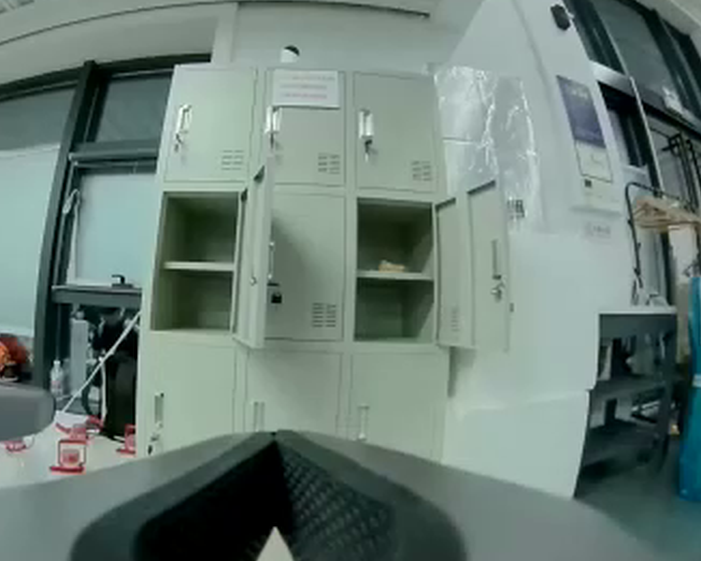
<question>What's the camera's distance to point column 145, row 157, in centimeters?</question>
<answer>145.9 cm</answer>
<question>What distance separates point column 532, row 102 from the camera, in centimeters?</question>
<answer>167.7 cm</answer>
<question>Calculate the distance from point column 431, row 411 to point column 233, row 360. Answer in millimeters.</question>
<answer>588 mm</answer>
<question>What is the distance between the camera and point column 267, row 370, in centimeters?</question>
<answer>84.6 cm</answer>
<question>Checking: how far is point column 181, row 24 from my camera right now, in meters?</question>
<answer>1.359 m</answer>
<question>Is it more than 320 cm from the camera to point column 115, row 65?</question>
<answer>Nope</answer>
